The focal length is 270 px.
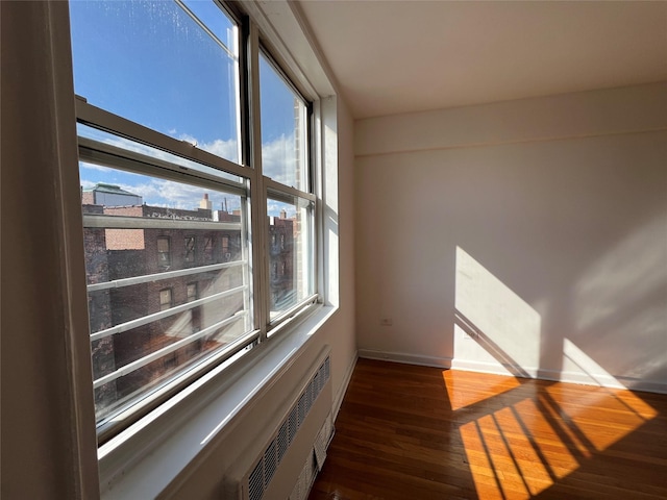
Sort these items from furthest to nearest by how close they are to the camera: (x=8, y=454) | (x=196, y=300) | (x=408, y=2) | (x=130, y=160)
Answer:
(x=408, y=2), (x=196, y=300), (x=130, y=160), (x=8, y=454)

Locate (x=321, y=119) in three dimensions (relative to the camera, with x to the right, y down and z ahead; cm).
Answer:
(-10, -107, 220)

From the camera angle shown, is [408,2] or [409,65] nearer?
[408,2]

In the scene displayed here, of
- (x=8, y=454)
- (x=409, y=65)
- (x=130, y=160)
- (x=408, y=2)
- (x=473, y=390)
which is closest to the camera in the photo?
(x=8, y=454)

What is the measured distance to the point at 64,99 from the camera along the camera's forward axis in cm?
44

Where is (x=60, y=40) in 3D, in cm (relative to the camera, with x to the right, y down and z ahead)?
(-44, -34, 44)

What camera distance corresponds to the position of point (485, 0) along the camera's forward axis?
139 cm

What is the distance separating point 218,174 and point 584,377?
3467 mm

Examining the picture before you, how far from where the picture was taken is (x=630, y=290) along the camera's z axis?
2.38 metres

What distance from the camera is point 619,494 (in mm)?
1463

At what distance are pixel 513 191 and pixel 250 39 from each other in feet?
8.25

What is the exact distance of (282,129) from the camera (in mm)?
1716

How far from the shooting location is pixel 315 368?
1.51 metres

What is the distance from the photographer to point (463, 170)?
2682 millimetres

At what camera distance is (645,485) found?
4.93ft

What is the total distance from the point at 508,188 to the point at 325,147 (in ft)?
5.91

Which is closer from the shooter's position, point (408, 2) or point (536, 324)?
point (408, 2)

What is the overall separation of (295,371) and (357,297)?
180 centimetres

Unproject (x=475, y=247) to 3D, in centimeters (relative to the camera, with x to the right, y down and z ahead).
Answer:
(143, -3, 270)

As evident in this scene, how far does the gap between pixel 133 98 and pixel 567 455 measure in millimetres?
2874

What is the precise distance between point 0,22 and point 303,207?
1.68m

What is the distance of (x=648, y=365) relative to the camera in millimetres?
2371

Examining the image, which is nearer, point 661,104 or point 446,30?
point 446,30
